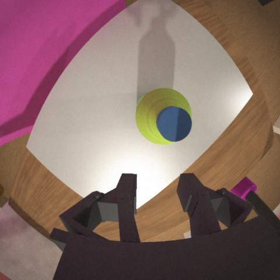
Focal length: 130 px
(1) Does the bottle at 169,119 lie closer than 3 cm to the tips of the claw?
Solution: nope
